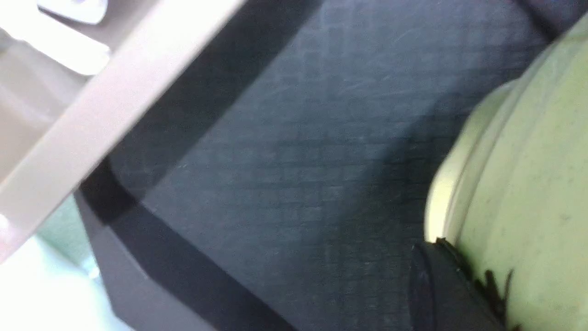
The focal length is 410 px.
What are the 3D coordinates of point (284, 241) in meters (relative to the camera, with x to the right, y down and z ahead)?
(-0.006, 0.036, 0.212)

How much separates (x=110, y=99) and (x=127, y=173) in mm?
100

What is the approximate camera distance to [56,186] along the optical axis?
0.374 feet

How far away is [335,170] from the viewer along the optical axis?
20.3cm

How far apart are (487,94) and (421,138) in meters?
0.036

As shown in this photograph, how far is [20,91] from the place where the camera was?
0.184 meters

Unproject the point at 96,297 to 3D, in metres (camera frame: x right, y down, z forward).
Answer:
(-0.099, 0.063, 0.209)

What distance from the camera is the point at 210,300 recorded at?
0.207m

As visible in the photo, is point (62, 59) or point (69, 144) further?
point (62, 59)

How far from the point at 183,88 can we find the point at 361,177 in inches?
3.71

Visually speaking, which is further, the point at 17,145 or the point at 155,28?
the point at 17,145

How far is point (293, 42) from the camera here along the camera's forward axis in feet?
0.611

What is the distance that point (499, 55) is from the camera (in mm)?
191

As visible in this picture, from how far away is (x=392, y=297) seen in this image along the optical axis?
22.3 centimetres

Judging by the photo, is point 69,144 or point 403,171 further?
point 403,171

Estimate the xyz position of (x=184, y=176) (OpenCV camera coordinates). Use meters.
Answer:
(-0.054, 0.003, 0.201)

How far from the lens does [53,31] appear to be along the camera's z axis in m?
0.177

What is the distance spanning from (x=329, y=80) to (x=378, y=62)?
0.024 meters

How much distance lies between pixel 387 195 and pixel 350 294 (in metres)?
0.058

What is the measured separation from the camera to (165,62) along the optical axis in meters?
0.106
